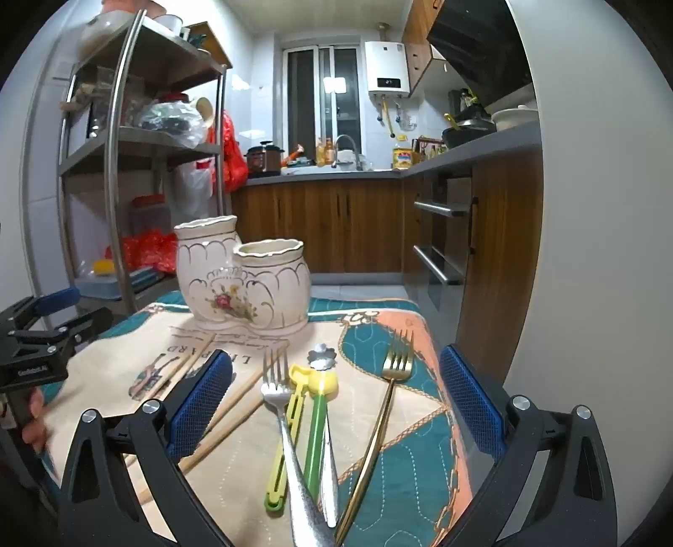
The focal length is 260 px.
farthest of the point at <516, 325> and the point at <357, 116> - The point at <357, 116>.
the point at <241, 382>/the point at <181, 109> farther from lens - The point at <181, 109>.
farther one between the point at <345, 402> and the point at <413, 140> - The point at <413, 140>.
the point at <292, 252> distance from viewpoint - 26.8 cm.
